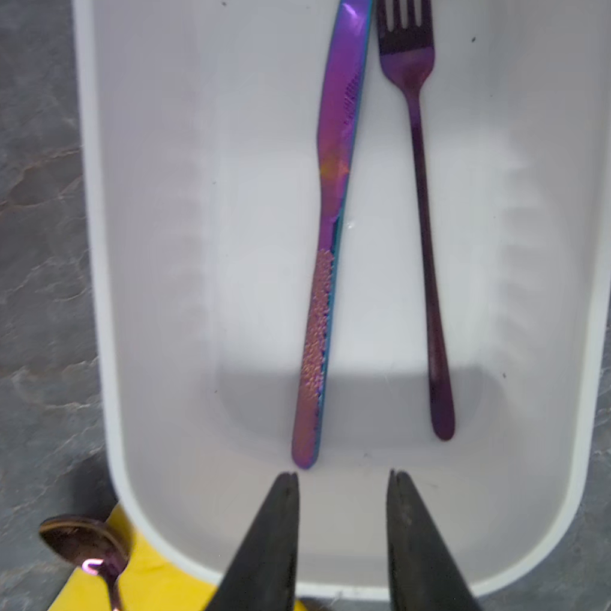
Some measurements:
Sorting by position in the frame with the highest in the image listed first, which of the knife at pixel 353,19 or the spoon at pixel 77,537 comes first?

the knife

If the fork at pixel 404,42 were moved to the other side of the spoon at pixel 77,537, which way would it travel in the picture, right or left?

left

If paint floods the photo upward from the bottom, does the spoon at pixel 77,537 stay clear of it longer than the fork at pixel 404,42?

no

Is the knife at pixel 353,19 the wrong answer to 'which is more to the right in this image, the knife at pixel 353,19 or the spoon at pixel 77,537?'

no

